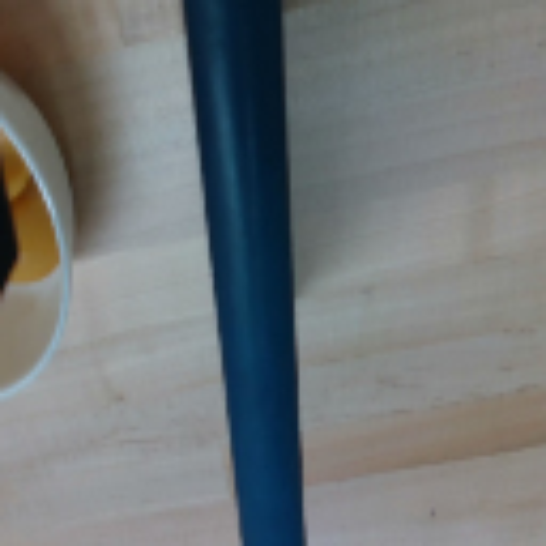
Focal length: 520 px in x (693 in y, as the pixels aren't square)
Input: how far between the surface at column 31, row 279 and the bowl at column 27, row 258
I need it in millimeters. Answer in JSON.
Output: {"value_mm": 11}
Input: If you stretched a string from the surface at column 49, row 343 straight to the surface at column 53, row 228, how long would it be? I need it in millimeters. Answer in JSON.
Output: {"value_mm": 38}
Input: What is the depth value of the bowl at column 27, row 258? I need it in millimeters. Answer in JSON.
Output: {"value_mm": 236}
Input: camera to the surface at column 53, row 228 distance pls
I need it in millimeters. Answer in JSON.
Output: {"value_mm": 236}
Input: Give me the range from the camera to the surface at column 49, row 343. I need it in millimeters. Answer in JSON.
Output: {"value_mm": 235}
Input: What depth would a depth sensor at the camera report for the surface at column 300, row 343? I need it in millimeters. Answer in JSON.
Output: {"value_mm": 295}
Input: I'd like the distance from the camera to the surface at column 31, row 279. I need it in millimeters. Answer in JSON.
Output: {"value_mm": 244}
